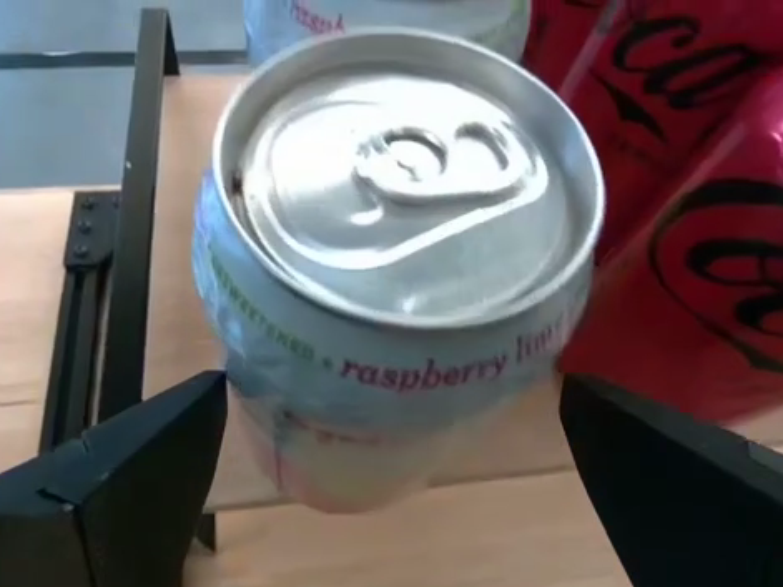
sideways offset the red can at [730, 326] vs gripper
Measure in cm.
7.7 to the right
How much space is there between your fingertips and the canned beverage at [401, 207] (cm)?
4.5
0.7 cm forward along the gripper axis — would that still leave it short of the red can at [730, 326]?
Yes.
